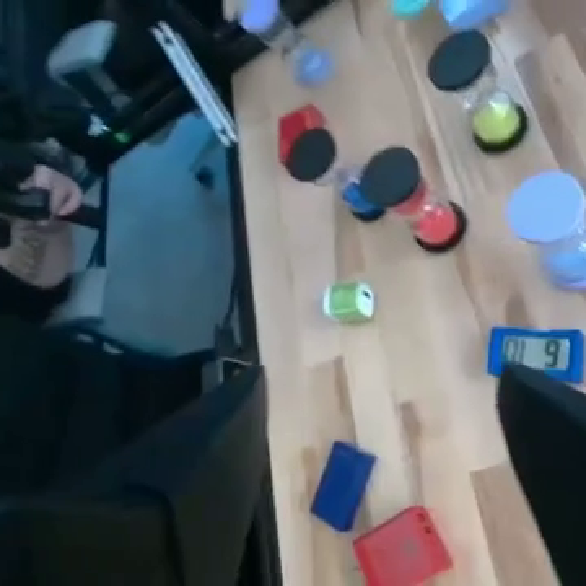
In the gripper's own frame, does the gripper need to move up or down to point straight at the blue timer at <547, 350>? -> down
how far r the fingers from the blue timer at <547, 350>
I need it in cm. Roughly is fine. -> 29 cm
